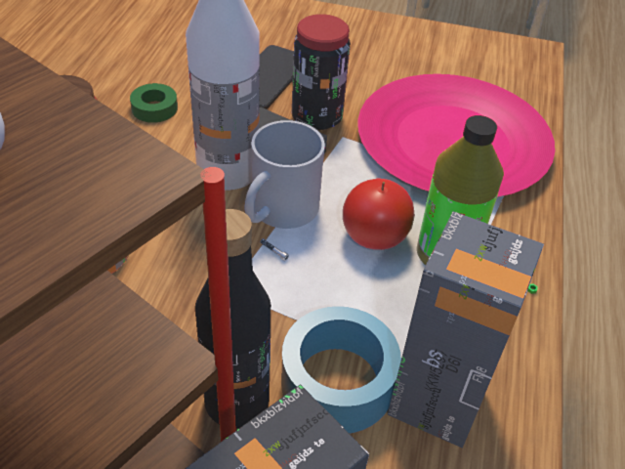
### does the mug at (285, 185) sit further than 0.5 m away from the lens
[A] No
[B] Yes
B

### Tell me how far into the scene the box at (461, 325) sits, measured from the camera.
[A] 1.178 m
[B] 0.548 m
B

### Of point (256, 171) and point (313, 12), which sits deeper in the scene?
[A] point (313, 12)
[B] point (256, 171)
A

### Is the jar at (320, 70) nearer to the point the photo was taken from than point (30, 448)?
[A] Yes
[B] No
B

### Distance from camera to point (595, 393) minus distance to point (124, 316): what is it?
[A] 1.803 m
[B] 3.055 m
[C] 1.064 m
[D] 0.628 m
C

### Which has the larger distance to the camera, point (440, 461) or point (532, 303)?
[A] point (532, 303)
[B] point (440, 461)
A

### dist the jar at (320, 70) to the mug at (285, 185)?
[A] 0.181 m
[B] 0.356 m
A

